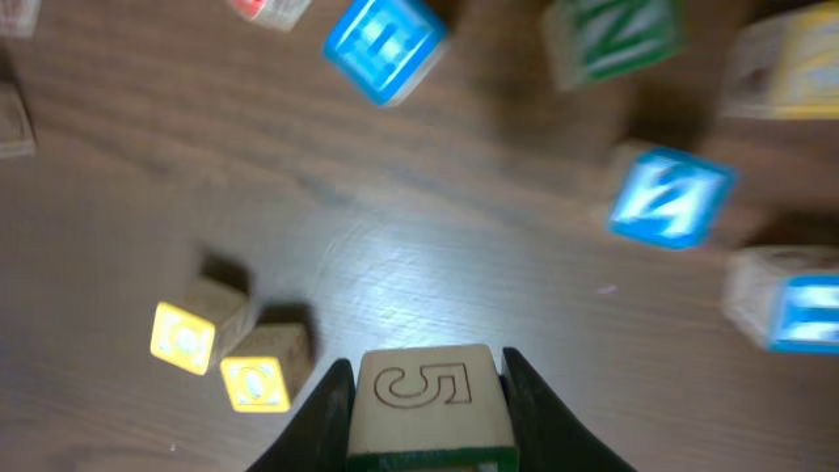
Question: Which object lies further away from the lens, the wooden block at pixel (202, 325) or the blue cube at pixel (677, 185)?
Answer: wooden block

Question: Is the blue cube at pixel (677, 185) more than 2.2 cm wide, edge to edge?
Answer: Yep

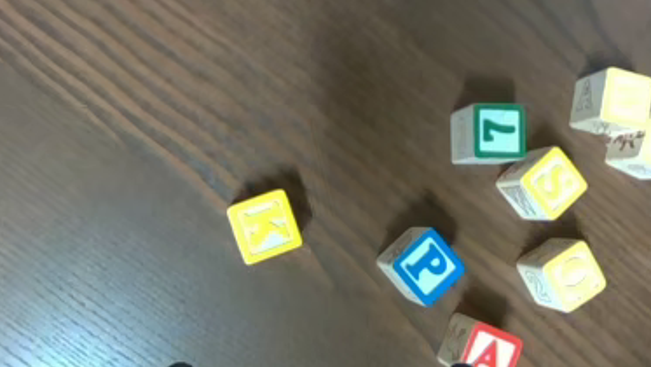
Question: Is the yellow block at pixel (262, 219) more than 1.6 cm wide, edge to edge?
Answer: Yep

